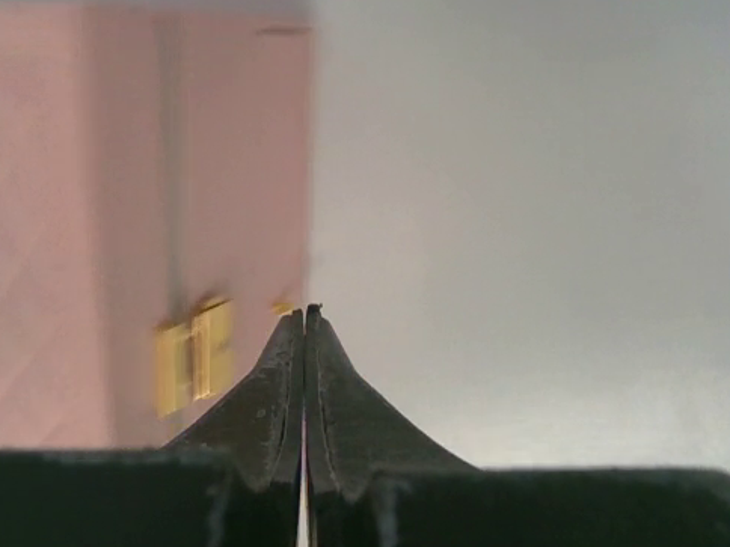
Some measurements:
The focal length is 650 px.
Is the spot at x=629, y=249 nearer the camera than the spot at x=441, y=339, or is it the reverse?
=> The spot at x=629, y=249
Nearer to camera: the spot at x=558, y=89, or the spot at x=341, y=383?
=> The spot at x=341, y=383
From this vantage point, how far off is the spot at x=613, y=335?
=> 233 millimetres
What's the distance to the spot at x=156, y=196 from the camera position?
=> 201 millimetres
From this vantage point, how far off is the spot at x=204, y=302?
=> 229 millimetres
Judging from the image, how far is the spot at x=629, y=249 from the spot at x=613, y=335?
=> 31 millimetres
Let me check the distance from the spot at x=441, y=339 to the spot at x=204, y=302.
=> 96 millimetres
